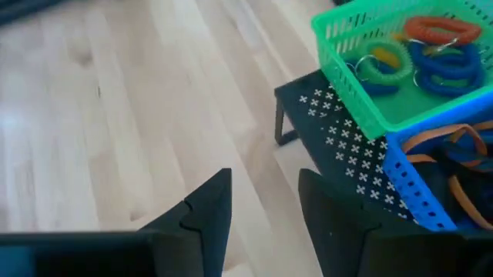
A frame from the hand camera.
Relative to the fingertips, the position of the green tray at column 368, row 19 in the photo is higher.
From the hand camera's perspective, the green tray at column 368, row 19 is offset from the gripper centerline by 77mm up.
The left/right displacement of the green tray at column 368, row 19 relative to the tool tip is 104mm right.
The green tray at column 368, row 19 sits 231mm from the camera.
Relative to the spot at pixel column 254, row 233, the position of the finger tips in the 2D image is higher.
